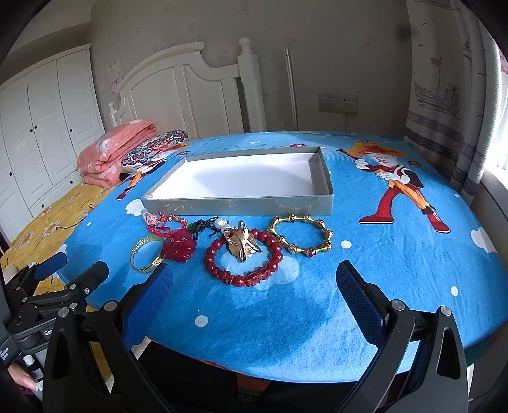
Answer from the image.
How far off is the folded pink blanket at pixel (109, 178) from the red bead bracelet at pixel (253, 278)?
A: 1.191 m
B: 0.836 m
A
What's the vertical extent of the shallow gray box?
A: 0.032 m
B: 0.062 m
A
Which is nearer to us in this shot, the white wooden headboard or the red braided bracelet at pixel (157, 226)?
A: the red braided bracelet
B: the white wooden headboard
A
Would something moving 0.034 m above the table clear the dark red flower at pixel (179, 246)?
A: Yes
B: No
A
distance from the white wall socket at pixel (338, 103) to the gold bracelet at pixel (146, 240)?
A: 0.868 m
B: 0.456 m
A
